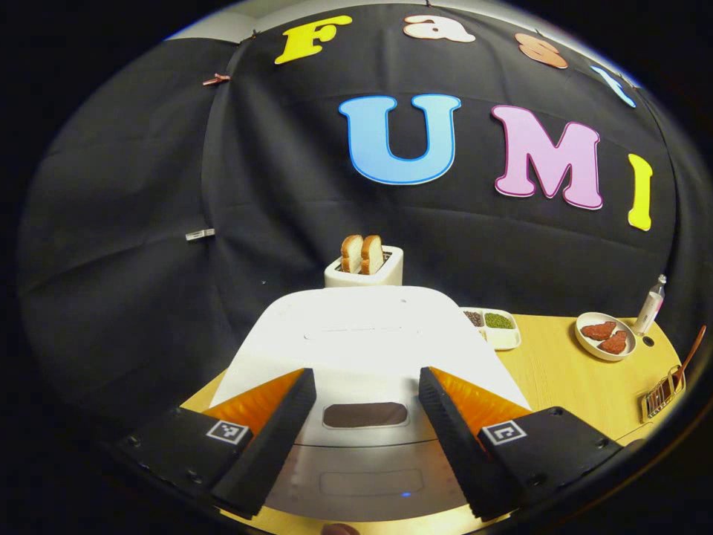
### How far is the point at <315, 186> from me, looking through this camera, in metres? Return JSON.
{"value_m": 0.604}

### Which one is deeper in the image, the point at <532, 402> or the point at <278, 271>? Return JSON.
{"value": "point at <278, 271>"}

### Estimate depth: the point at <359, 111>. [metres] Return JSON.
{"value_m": 0.490}

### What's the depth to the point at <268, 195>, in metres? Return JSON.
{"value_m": 0.650}

